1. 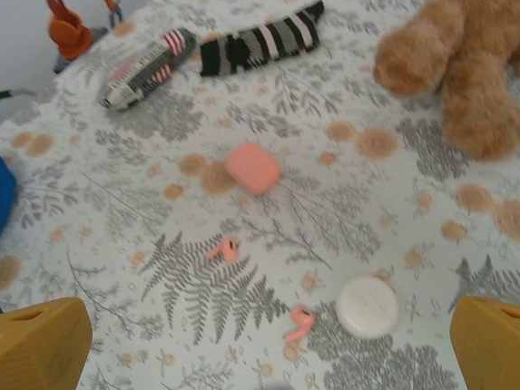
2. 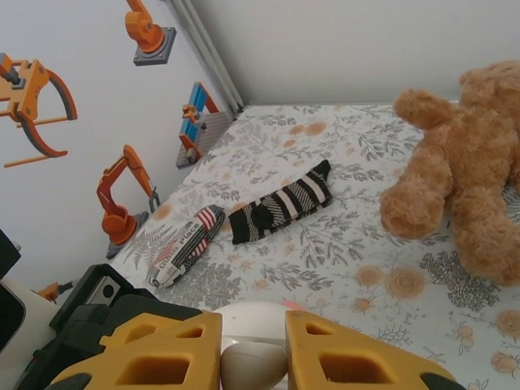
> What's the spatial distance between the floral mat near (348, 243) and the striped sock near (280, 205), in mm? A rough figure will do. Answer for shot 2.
approximately 127mm
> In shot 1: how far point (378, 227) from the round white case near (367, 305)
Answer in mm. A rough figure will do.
approximately 80mm
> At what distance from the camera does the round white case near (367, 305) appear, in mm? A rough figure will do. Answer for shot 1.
approximately 283mm
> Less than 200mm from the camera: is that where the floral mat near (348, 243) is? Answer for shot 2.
nope
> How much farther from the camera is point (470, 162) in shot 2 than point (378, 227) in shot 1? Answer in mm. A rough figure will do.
87mm
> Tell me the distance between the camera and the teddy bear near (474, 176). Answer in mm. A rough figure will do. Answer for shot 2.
approximately 415mm
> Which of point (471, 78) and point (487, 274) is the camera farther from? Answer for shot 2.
point (471, 78)
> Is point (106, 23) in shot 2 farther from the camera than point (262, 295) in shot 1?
yep
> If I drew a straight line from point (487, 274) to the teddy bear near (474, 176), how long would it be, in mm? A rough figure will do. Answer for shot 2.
approximately 112mm
